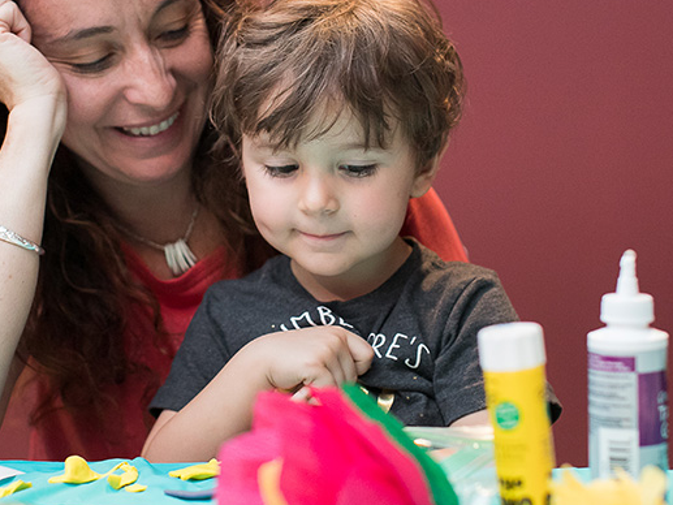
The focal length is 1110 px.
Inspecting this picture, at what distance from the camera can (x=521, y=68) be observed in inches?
85.7

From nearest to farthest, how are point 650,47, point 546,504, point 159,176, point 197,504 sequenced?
point 546,504
point 197,504
point 159,176
point 650,47

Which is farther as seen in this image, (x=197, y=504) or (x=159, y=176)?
(x=159, y=176)

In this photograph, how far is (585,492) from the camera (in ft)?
2.18

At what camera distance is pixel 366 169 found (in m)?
1.12

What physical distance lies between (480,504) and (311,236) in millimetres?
414

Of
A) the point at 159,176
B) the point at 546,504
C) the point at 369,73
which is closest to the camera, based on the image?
the point at 546,504

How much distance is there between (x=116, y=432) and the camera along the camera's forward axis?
1.50 meters

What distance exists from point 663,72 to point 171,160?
45.3 inches

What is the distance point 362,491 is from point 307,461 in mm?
35

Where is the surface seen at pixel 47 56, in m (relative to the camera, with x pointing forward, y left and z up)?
(1.35, 0.36, 0.24)

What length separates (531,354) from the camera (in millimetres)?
724

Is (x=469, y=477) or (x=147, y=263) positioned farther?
(x=147, y=263)

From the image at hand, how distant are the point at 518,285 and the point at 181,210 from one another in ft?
2.93

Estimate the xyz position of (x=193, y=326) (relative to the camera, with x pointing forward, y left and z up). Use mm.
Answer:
(1317, 170, -87)

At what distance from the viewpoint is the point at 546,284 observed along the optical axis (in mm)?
2210

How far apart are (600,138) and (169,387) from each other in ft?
3.97

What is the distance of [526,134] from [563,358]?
440mm

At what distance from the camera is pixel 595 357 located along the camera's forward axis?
785 mm

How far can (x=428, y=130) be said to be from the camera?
117 cm

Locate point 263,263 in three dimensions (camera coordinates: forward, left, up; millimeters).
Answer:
(1493, 98, -15)

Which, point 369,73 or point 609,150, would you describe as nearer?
point 369,73

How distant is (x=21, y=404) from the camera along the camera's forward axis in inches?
66.0
